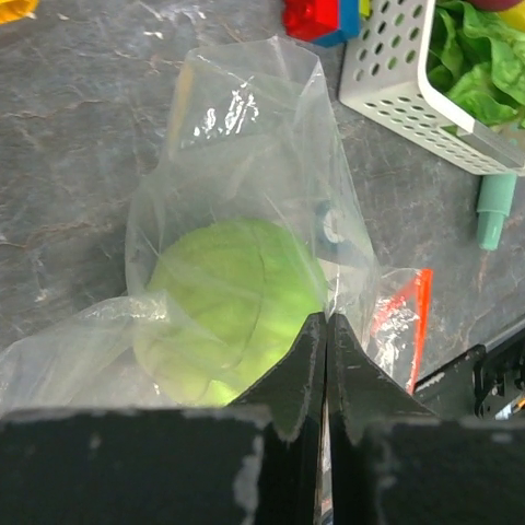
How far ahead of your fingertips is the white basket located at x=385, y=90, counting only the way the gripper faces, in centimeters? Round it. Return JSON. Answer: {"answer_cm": 20}
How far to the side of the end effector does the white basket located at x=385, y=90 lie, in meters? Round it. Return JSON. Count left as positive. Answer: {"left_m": -0.04}
